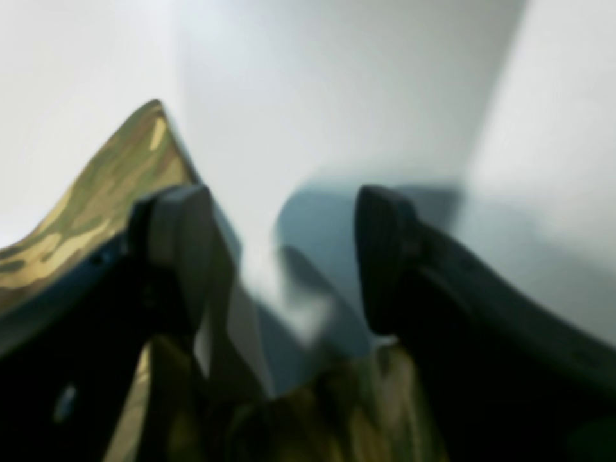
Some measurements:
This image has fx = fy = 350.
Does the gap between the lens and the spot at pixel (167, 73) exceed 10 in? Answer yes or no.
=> no
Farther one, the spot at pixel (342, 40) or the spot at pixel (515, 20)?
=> Depth comparison of the spot at pixel (342, 40) and the spot at pixel (515, 20): the farther is the spot at pixel (342, 40).
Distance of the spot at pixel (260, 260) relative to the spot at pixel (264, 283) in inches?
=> The spot at pixel (264, 283) and the spot at pixel (260, 260) sit about 0.3 in from each other.
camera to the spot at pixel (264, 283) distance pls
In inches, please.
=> Looking through the camera, the spot at pixel (264, 283) is about 4.9 in away.
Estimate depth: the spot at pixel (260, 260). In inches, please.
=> The camera is separated from the spot at pixel (260, 260) by 5.0 in.
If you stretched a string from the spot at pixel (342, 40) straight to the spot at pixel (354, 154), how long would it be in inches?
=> Taking depth into account, the spot at pixel (342, 40) and the spot at pixel (354, 154) are 1.7 in apart.
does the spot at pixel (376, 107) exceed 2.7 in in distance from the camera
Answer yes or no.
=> yes
